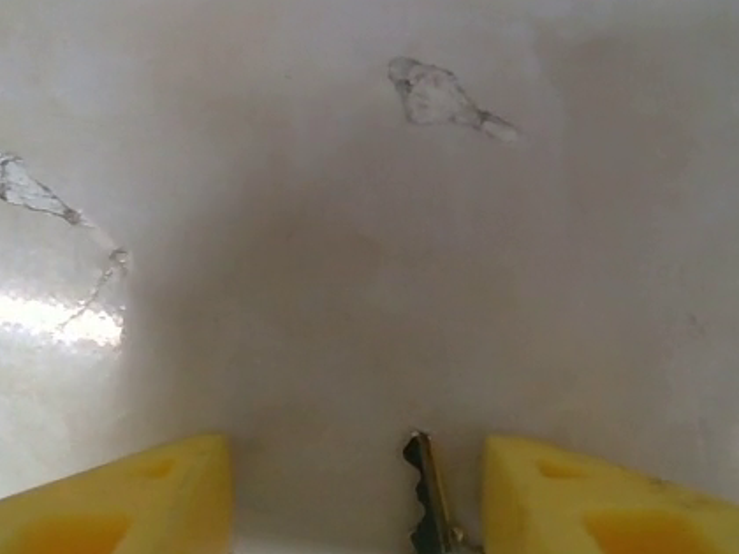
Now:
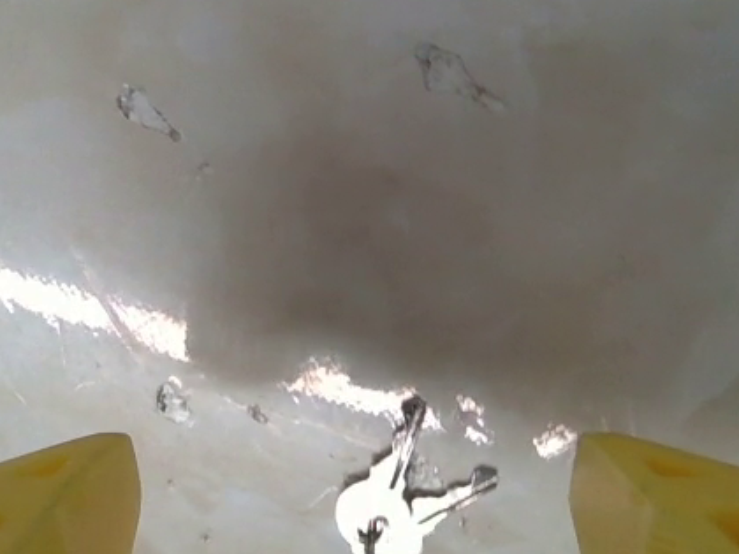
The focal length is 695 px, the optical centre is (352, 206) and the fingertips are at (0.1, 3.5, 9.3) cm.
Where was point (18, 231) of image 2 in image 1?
out of view
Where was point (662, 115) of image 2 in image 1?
[732, 125]
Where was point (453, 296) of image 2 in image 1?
[471, 386]
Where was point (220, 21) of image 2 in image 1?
[112, 55]
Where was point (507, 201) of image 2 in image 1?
[533, 260]
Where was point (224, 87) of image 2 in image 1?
[129, 144]
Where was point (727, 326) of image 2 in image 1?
out of view
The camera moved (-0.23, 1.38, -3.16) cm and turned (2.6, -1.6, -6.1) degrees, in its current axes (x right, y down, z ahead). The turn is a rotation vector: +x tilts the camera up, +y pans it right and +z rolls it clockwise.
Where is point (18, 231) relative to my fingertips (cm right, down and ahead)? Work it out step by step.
Same point in image 1: out of view, so can't triangulate
Estimated depth ≈ 12.5 cm
Right of the camera = (x − centre x) × depth ÷ focal length = (18 − 352) × 12.5 ÷ 695 = -6.0 cm
Down from the camera = (y − centre y) × depth ÷ focal length = (231 − 206) × 12.5 ÷ 695 = 0.4 cm
From the fingertips = (right, down, depth) − fingertips = (-6.0, 0.4, 12.5) − (0.1, 3.5, 9.3) = (-6.1, -3.1, 3.2) cm
Between the fingers? no
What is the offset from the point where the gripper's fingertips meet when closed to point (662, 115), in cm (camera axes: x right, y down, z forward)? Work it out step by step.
Same point in image 1: (732, 125)
Lens distortion: small
With the camera's turn undone = (732, 125) rotated by (-2.6, 1.6, 6.1) degrees = (761, 198)
Disparity in x = 761 − 662 = 99 px
Pixels from centre = 761 − 352 = 409 px
Depth = (focal length × move right − pixels from centre × move ahead) ÷ disparity = (695 × (-0.23) − 409 × (-3.16)) ÷ 99 = (-159.85 − (-1292.44)) ÷ 99 = 1132.59 ÷ 99 = 11.4 cm
Right of the camera = (x − centre x) × depth ÷ focal length = (662 − 352) × 11.4 ÷ 695 = 5.1 cm
Down from the camera = (y − centre y) × depth ÷ focal length = (115 − 206) × 11.4 ÷ 695 = -1.5 cm
From the fingertips = (right, down, depth) − fingertips = (5.1, -1.5, 11.4) − (0.1, 3.5, 9.3) = (5.0, -5.0, 2.1) cm
Between the fingers? no
